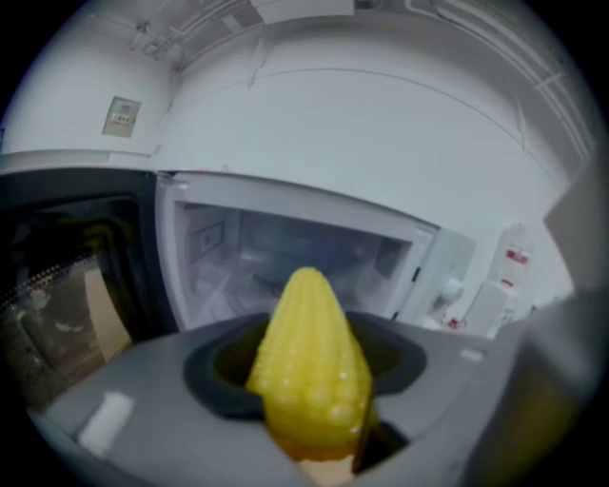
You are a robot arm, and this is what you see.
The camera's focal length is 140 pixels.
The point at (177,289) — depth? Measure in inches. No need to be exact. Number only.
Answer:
5
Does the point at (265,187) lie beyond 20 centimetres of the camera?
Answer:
no
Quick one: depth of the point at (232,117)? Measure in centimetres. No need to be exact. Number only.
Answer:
42
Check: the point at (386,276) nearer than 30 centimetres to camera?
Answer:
yes
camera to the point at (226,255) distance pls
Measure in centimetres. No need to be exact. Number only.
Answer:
33
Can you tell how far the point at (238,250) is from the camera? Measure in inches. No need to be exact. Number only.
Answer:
15
